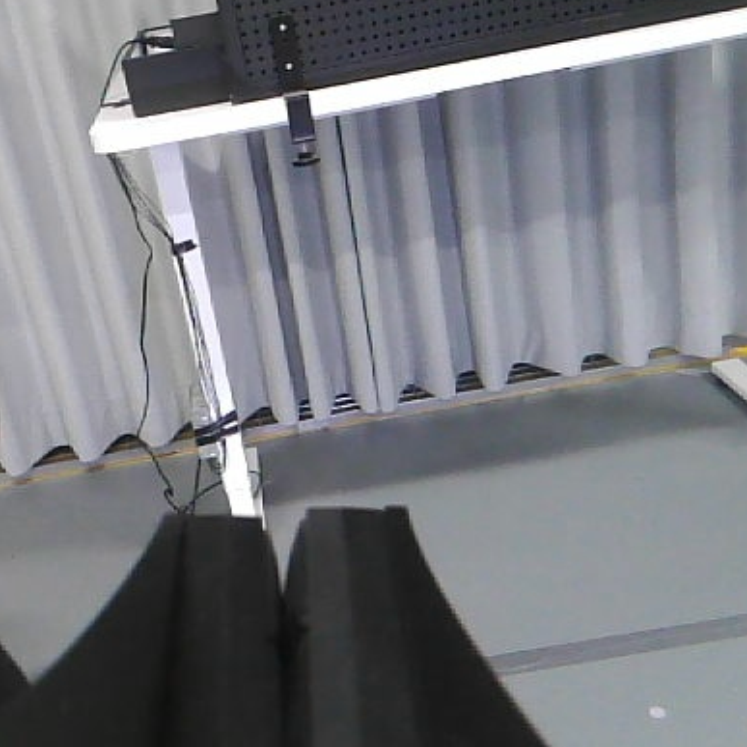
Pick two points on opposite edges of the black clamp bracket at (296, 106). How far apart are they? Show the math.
Actual size: about 17.7 cm
Endpoints: (279, 15), (308, 165)
Apparent size = sqrt((308 - 279)^2 + (165 - 15)^2) = 153 px
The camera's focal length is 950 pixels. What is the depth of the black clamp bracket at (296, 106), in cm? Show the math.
Depth = focal length * actual size / apparent size = 950 * 17.7 / 153 = 109.9 cm
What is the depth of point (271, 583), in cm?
9.9
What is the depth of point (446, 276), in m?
2.003
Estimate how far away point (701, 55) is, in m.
1.826
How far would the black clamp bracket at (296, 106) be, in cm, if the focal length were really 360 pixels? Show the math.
Depth = focal length * actual size / apparent size = 360 * 17.7 / 153 = 41.6 cm
